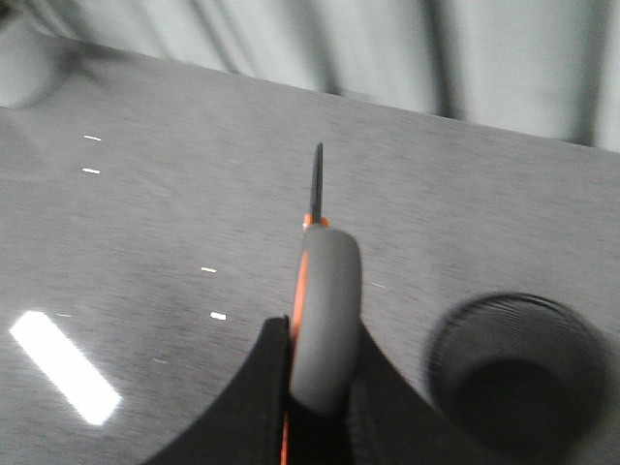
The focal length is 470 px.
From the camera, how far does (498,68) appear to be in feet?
1.399

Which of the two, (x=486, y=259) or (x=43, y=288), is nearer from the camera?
(x=486, y=259)

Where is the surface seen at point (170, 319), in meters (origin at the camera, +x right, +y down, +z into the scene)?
(-0.135, 0.091, 0.450)

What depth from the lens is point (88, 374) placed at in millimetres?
444

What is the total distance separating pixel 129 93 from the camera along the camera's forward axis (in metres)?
0.736

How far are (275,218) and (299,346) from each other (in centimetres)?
40.5

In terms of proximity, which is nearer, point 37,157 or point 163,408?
point 163,408

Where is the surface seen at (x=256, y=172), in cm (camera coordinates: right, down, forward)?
(-6.5, -5.6, 53.2)

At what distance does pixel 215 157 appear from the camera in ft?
1.877

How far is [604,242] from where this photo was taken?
0.359 m

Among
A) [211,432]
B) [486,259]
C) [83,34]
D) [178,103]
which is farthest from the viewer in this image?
[83,34]

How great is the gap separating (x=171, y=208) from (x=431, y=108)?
0.309m

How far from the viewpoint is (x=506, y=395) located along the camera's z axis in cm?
30.4

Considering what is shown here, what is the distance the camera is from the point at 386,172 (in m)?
0.470

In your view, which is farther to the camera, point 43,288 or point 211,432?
point 43,288

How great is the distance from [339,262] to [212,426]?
3.3cm

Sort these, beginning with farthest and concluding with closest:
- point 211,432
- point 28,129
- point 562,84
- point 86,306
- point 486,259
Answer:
1. point 28,129
2. point 86,306
3. point 562,84
4. point 486,259
5. point 211,432

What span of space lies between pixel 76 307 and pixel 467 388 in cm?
39.6

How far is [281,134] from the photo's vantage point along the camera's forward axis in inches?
21.98

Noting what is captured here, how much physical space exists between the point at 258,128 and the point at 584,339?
0.431 m

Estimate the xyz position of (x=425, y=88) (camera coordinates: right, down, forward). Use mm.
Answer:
(119, -142, 506)

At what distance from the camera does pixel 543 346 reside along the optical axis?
0.284 metres

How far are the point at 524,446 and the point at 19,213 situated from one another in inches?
25.29
